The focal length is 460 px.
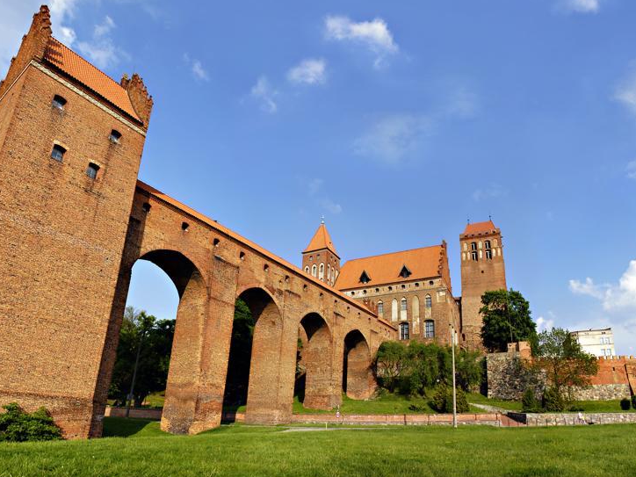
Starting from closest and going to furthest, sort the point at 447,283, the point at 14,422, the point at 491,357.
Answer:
the point at 14,422 → the point at 491,357 → the point at 447,283

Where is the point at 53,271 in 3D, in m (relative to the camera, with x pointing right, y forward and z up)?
(-10.12, 17.62, -1.30)

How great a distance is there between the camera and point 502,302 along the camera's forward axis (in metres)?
55.7

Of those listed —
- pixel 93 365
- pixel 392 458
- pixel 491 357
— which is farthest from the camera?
pixel 491 357

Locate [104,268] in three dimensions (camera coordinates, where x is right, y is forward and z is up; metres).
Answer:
(-9.03, 19.45, -1.29)

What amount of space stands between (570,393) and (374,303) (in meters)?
28.4

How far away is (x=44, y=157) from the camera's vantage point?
1842 cm

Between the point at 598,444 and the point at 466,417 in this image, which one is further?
the point at 466,417

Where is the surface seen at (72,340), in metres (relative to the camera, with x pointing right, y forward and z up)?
(-9.48, 17.73, -3.97)

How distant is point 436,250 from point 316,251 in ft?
56.3

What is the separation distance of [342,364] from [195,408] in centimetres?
1878

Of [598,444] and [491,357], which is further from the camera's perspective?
[491,357]

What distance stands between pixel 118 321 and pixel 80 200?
18.1 ft

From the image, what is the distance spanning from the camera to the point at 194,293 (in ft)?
84.7

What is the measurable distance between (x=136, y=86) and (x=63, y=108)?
5.19m

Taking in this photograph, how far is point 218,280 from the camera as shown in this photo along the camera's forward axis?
26267 mm

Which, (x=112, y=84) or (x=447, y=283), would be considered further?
(x=447, y=283)

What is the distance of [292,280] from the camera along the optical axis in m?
34.0

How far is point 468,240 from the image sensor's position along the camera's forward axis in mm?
64029

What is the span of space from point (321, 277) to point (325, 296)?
2641 cm

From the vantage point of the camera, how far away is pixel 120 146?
21.8 metres

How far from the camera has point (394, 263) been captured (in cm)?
6429

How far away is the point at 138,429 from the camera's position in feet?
75.0
